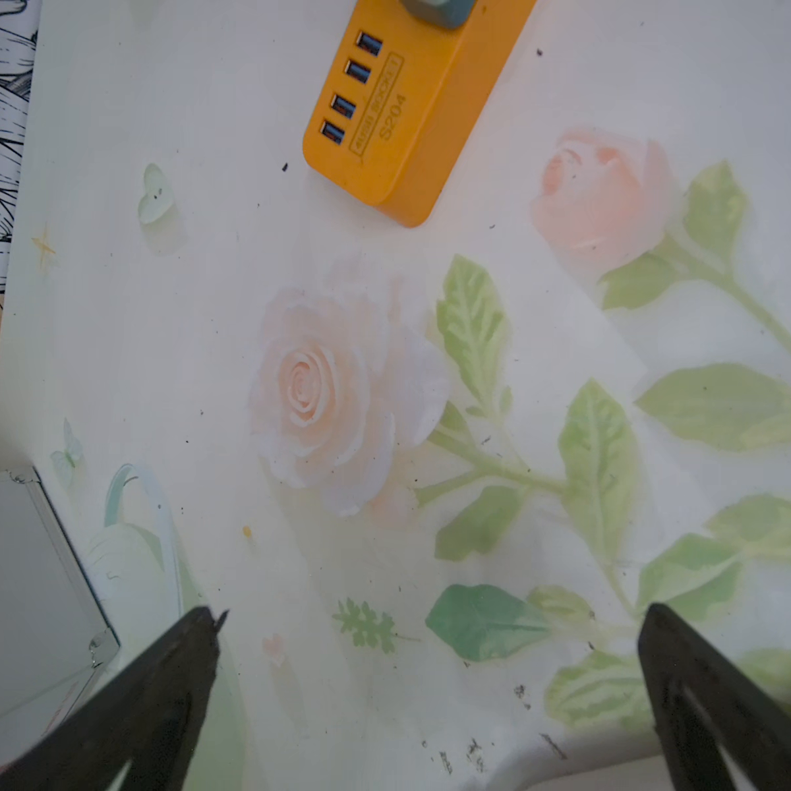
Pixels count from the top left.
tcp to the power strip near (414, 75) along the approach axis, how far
Around 12.4 cm to go.

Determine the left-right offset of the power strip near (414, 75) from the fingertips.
0.7 cm to the left, roughly.

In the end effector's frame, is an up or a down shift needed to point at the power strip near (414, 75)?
The gripper should go up.

